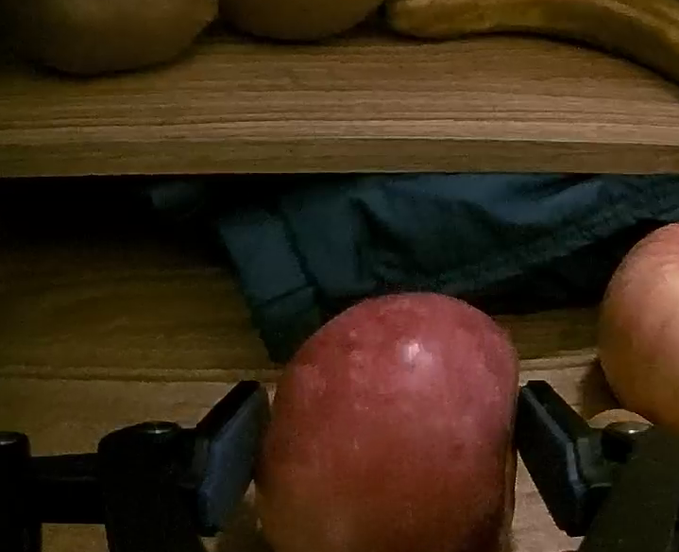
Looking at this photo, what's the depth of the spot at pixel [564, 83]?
The camera is 22.8 centimeters from the spot at pixel [564, 83].
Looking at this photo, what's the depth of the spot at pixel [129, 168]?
The camera is 19.6 centimeters from the spot at pixel [129, 168].
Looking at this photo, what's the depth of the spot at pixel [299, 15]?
The camera is 22.3 centimeters from the spot at pixel [299, 15].
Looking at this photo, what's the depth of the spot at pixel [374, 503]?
The camera is 12.3 centimeters from the spot at pixel [374, 503].
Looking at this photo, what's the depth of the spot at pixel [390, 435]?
The camera is 12.3 centimeters from the spot at pixel [390, 435].
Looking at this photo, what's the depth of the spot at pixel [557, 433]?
The camera is 11.3 centimeters from the spot at pixel [557, 433].
